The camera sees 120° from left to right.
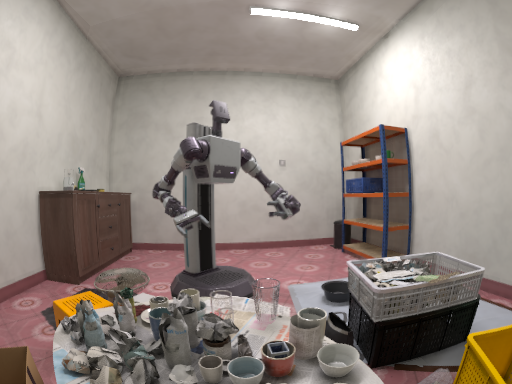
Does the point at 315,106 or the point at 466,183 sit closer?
the point at 466,183

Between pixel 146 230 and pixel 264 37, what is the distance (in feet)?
9.62

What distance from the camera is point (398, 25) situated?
1.92 m

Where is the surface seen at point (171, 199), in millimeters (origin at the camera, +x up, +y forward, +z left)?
(-39, 1219, 438)

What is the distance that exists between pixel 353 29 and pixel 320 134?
1.66 m

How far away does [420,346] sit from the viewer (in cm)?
81.6

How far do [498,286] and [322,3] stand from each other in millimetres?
2836

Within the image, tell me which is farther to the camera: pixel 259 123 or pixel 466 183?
pixel 259 123

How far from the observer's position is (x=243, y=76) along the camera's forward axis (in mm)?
3360

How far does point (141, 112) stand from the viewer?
124.22 inches

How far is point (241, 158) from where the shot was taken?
1.53 meters

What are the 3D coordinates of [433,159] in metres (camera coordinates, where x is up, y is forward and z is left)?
(0.292, 1.789, -1.594)

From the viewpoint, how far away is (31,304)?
1.06 meters

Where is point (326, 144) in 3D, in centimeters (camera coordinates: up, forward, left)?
(70.8, 350.8, -105.1)

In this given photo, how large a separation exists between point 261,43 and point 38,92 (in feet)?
8.20

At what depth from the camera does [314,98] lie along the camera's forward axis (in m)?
3.50

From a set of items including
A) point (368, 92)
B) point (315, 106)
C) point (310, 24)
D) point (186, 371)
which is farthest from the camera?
point (315, 106)

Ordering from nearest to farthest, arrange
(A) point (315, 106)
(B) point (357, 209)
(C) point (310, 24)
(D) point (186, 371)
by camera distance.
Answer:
(D) point (186, 371), (C) point (310, 24), (B) point (357, 209), (A) point (315, 106)

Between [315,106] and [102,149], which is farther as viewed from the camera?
[315,106]

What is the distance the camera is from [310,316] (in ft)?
1.94

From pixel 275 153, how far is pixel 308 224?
43.96 inches

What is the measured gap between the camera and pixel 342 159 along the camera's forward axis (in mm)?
2913

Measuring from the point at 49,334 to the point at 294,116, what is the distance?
363.7cm
